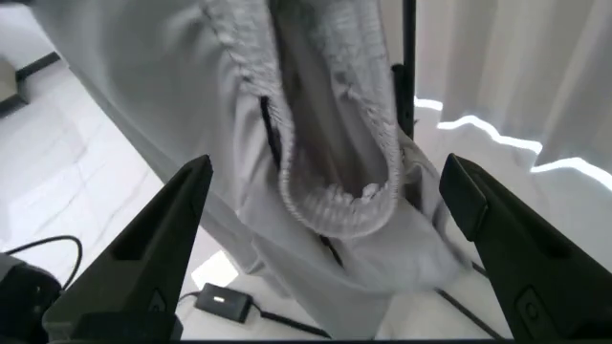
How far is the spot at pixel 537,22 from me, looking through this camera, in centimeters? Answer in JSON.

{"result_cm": 93.1}

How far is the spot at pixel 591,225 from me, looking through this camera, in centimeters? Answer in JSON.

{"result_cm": 101.4}

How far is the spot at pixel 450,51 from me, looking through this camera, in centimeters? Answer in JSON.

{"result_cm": 119.0}

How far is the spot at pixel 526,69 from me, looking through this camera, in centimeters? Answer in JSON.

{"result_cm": 105.0}

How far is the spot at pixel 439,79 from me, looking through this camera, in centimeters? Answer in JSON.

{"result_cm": 133.8}

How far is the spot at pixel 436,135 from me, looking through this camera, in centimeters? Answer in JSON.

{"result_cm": 139.8}

